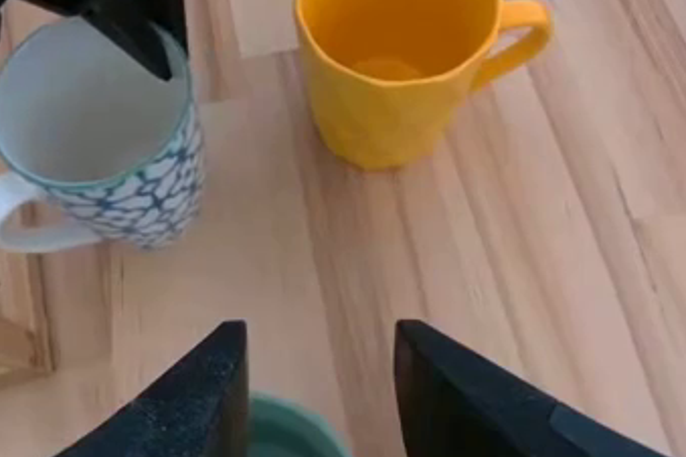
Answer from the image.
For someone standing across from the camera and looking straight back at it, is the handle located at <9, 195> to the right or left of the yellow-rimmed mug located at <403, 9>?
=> right
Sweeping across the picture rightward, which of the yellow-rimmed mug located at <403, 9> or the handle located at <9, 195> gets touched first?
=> the handle
